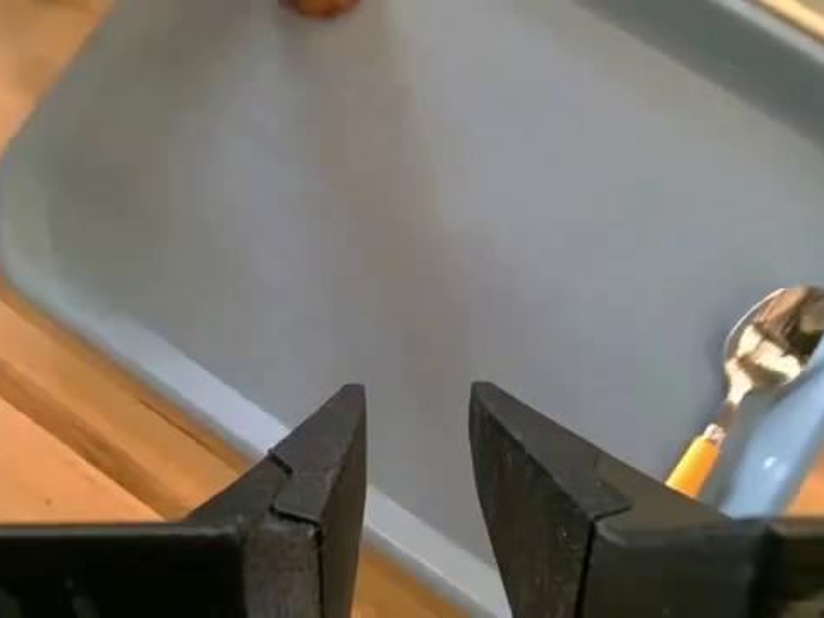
Seen through the front of a slide of this image, which side holds the spoon at <775, 337>, left or right? right
Counting pixel rows from the top of the image, which of the tan handle at <690, 472> or the spoon at <775, 337> has the lower row index? the spoon
If an object at the centre and the tan handle at <690, 472> were listed from left to right, would the tan handle at <690, 472> be listed before or after the centre object? after
Starting at the middle of the photo, does the path to the tan handle at <690, 472> head away from or towards the right border? towards
